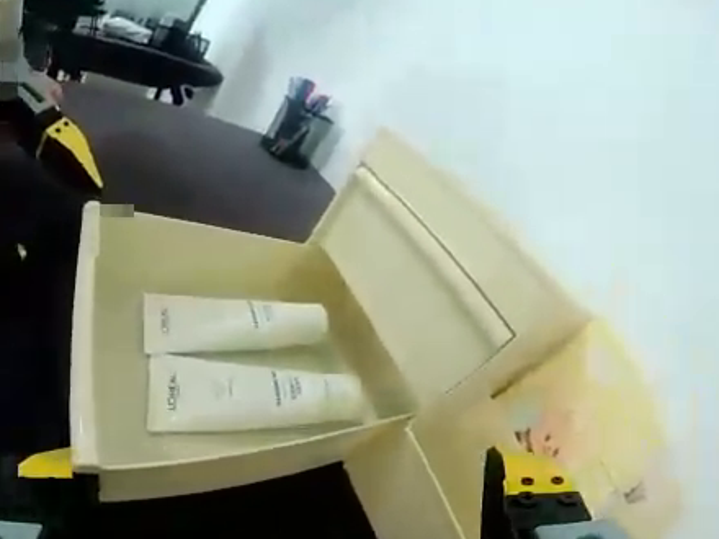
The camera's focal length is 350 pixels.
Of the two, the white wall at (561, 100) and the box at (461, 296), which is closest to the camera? The box.
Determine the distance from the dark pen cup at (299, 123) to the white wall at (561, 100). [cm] About 39.7 cm.
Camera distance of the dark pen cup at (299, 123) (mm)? About 529 mm.
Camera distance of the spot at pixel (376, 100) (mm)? About 530 mm.
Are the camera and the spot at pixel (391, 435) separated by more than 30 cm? No.
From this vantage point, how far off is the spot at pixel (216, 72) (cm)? About 101.2 cm.
